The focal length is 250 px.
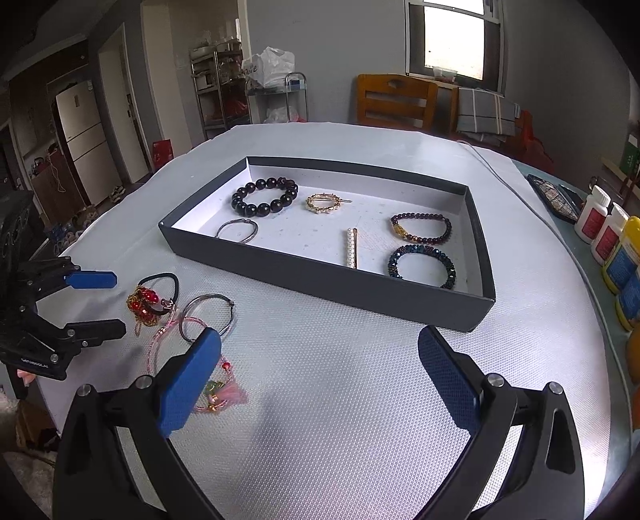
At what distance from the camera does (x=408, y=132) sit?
0.518 meters

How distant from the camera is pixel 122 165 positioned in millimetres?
2256

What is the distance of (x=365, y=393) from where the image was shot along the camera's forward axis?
5.24 inches

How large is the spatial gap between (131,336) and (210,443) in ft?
0.393

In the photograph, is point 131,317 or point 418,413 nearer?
point 418,413

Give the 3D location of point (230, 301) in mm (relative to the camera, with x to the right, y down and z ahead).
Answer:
(-69, 31, 186)

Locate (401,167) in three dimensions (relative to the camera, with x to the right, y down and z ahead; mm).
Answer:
(136, -154, 359)

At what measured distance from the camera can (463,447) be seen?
0.318 feet

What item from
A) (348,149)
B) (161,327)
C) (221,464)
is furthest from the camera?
(348,149)

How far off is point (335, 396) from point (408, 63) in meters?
1.433

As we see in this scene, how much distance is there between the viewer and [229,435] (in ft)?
0.376

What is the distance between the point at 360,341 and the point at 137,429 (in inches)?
5.58

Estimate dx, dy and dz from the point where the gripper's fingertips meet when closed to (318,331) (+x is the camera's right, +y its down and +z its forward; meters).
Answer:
(0.000, 0.011, 0.038)

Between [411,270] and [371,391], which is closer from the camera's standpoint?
[371,391]

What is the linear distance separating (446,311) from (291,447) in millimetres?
129

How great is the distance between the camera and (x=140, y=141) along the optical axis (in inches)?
90.26

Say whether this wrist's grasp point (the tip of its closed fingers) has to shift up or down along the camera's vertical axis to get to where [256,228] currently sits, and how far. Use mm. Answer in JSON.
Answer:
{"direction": "up", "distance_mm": 72}

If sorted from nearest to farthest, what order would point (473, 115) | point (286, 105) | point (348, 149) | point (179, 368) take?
1. point (179, 368)
2. point (348, 149)
3. point (473, 115)
4. point (286, 105)

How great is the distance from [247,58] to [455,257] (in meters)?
1.600

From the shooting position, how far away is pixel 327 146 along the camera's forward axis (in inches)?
17.33

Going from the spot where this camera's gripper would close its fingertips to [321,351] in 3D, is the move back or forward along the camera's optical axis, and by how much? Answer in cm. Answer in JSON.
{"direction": "forward", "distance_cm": 2.7}

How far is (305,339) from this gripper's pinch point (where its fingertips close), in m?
0.038

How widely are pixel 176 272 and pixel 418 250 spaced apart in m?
0.232

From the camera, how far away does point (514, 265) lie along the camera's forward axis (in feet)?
0.646

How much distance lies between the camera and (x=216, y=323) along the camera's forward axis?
6.87 inches

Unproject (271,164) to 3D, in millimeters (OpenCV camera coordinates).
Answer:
(-62, -133, 309)
